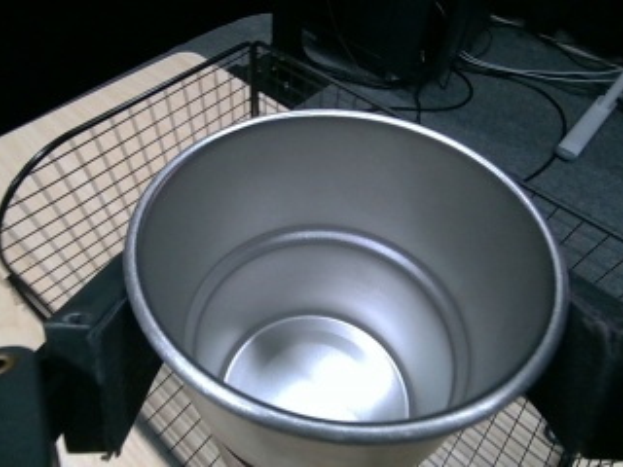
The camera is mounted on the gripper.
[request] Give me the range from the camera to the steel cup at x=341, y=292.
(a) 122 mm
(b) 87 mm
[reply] (a)
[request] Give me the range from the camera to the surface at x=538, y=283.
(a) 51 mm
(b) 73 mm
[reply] (b)
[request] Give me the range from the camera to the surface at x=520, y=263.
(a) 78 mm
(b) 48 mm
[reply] (a)
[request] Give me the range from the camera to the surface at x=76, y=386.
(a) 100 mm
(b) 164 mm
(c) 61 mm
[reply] (c)
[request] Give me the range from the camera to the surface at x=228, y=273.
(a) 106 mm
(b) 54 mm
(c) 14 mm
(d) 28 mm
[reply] (a)
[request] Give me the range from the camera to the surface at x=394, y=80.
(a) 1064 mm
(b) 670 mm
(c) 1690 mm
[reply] (c)
